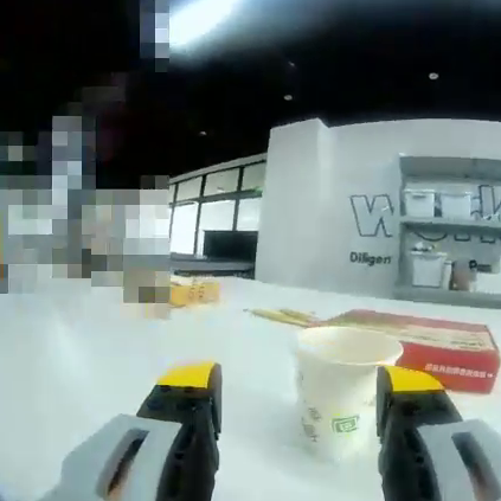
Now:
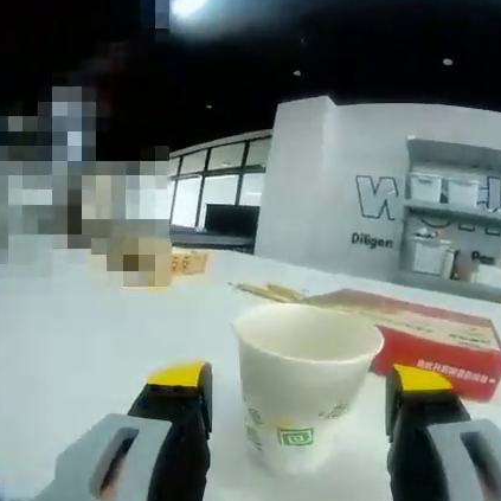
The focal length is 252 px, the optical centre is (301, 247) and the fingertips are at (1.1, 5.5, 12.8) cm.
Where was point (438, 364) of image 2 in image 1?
[443, 365]
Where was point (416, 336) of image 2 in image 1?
[423, 345]
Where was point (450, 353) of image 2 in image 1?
[452, 356]
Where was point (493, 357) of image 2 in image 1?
[489, 356]
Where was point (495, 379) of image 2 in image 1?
[493, 374]
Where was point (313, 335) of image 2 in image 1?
[354, 346]
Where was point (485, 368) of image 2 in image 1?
[482, 366]
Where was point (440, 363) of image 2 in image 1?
[444, 364]
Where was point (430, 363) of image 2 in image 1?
[436, 365]
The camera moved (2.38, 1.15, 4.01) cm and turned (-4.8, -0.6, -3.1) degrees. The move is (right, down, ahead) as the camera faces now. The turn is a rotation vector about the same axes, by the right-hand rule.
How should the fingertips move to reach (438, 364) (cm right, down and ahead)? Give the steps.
In image 1: (443, 365)
Lens distortion: too large to triangulate
Depth by eye ≈ 17.4 cm
Right of the camera ≈ 11.7 cm
Down from the camera ≈ 9.9 cm
From the fingertips = (right, down, depth) − fingertips = (11.7, 9.9, 17.4) − (1.1, 5.5, 12.8) = (10.6, 4.4, 4.6) cm
If I closed now, would that point be between the fingertips? no
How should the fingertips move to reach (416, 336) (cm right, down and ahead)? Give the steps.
In image 1: (423, 345)
Lens distortion: too large to triangulate
Depth by eye ≈ 19.2 cm
Right of the camera ≈ 9.9 cm
Down from the camera ≈ 7.7 cm
From the fingertips = (right, down, depth) − fingertips = (9.9, 7.7, 19.2) − (1.1, 5.5, 12.8) = (8.8, 2.2, 6.4) cm
If I closed now, would that point be between the fingertips? no
